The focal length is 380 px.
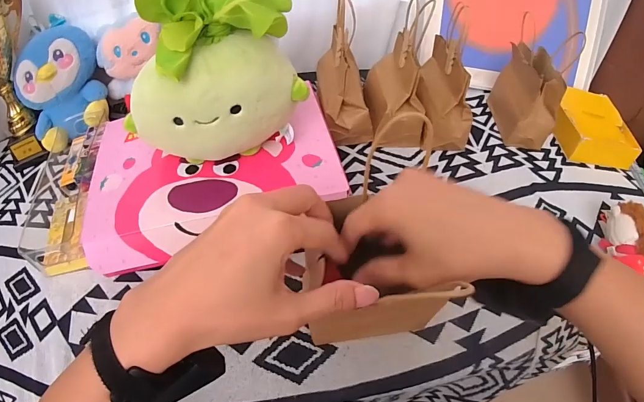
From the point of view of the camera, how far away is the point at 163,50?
300mm

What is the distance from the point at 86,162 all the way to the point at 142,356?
0.397 m

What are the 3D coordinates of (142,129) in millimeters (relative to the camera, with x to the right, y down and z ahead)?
(-188, -81, 358)

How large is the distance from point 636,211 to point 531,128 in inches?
8.55

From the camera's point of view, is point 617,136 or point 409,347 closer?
point 409,347

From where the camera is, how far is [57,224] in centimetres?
43.5

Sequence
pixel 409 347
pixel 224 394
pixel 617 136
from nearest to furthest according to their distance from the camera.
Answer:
pixel 224 394 < pixel 409 347 < pixel 617 136

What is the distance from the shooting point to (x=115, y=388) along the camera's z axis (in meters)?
0.179

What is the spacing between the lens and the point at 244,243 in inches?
8.34

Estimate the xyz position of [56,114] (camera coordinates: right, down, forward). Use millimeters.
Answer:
(-443, -163, 503)

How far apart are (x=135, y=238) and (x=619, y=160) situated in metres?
0.840

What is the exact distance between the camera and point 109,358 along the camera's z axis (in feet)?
0.599

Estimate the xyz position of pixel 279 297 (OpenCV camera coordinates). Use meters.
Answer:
(-0.027, 0.059, 0.224)

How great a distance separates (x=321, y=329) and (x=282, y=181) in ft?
0.548

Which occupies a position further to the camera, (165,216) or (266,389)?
(165,216)

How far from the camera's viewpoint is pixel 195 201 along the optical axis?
39.7cm

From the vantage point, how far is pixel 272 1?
318 millimetres

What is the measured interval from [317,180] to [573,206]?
0.416 m

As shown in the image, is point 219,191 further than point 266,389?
Yes

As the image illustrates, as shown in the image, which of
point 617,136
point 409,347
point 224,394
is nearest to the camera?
point 224,394

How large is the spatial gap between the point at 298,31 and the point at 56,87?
409 mm

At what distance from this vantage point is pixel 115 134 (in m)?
0.475

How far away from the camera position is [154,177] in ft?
1.376
